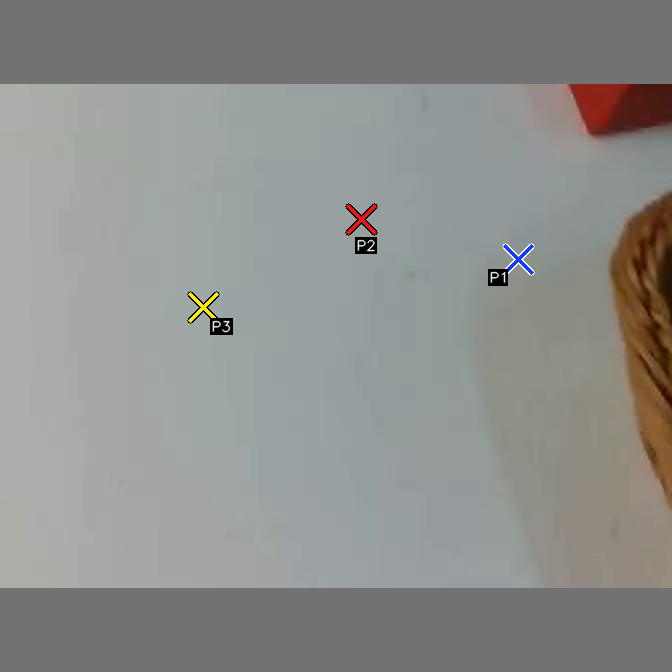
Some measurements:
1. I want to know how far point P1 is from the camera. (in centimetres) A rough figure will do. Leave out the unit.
45
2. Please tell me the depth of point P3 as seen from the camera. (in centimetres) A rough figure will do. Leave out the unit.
42
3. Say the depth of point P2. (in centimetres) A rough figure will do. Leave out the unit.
44
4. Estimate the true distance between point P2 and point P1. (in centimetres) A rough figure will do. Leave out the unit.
6
